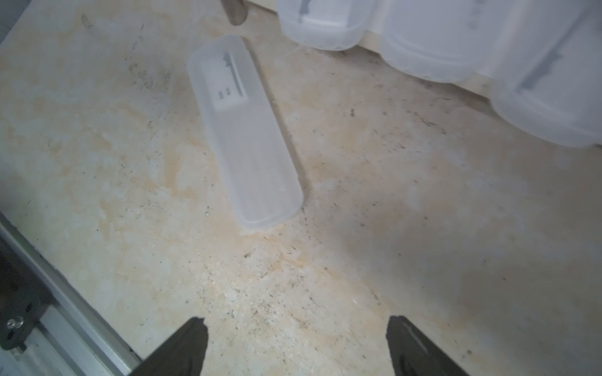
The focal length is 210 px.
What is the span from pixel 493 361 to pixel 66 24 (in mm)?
720

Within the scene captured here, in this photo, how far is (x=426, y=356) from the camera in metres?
0.067

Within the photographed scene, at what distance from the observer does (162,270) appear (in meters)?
0.247

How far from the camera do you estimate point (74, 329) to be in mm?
251

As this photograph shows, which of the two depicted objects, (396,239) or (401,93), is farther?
(401,93)

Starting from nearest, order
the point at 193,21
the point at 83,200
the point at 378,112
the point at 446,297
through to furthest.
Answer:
1. the point at 446,297
2. the point at 378,112
3. the point at 83,200
4. the point at 193,21

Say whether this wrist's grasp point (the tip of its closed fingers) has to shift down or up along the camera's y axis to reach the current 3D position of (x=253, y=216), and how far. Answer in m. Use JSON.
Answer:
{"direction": "up", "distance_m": 0.030}

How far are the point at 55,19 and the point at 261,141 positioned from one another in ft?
1.457

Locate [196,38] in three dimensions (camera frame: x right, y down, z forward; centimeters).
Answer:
(-15.0, -21.9, 31.0)

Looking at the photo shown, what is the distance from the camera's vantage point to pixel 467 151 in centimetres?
22.7

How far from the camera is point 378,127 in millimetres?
246

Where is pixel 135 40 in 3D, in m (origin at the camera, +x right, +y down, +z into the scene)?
(-0.253, -0.228, 0.328)

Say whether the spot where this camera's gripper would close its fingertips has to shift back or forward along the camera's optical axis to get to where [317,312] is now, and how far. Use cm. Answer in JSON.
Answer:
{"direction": "forward", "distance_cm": 12.1}

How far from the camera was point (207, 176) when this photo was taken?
0.851 feet

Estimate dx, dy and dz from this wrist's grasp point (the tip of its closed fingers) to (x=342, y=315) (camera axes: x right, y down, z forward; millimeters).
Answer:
(45, 61, 118)

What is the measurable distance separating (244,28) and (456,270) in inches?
15.12

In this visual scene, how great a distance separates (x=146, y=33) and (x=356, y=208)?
402 millimetres

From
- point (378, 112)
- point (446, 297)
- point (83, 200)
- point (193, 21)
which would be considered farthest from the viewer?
point (193, 21)

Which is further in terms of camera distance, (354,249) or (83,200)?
(83,200)

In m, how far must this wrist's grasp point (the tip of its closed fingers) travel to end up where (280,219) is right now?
0.147

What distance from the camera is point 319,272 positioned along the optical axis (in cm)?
22.4

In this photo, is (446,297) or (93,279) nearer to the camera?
(446,297)

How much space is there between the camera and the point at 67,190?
28.7 centimetres

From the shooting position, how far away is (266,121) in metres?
0.264

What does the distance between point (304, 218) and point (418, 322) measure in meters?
0.145

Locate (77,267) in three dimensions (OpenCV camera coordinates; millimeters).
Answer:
(-277, 82, 264)

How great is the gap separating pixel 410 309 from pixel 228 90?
320 mm
